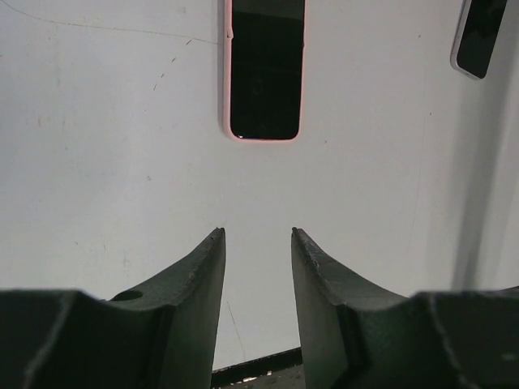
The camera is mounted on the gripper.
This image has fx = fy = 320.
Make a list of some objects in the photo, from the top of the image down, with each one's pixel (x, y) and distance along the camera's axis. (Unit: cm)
1. silver smartphone: [479, 23], 40.3 cm
2. pink smartphone: [264, 43], 27.2 cm

